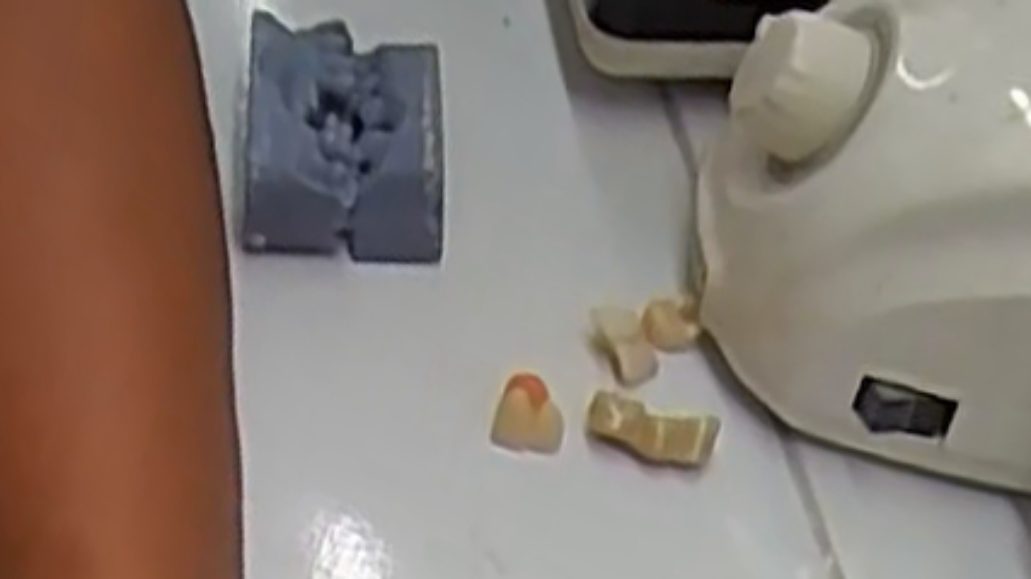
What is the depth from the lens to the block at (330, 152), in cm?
37.5
